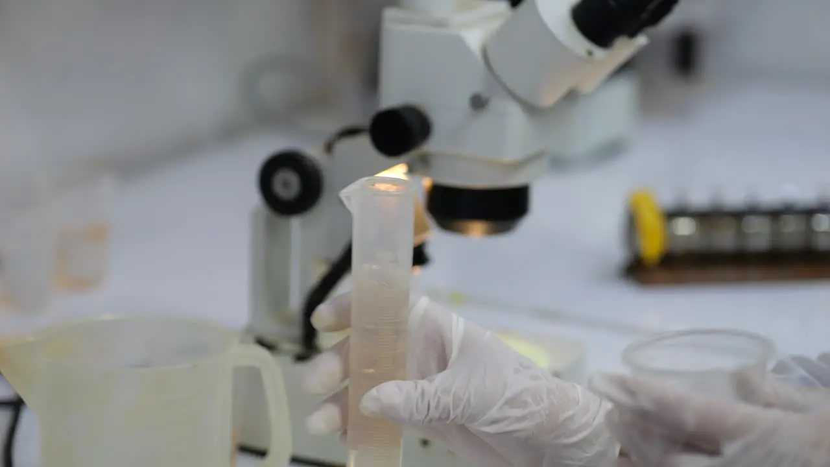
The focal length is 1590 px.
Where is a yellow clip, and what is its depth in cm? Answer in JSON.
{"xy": [648, 226], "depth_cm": 137.0}
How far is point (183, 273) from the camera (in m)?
1.326
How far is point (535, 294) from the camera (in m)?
1.339
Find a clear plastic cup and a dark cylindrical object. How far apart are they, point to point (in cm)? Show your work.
Clear plastic cup: at (700, 359), depth: about 91.3 cm
Dark cylindrical object: at (399, 130), depth: about 96.0 cm
Difference in the image plane: about 22.0 cm
Depth difference = 96.0 - 91.3 = 4.7 cm
Distance = sqrt(difference in the image plane^2 + depth difference^2) = sqrt(22.0^2 + 4.7^2) = 22.5 cm
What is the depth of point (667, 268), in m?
1.376
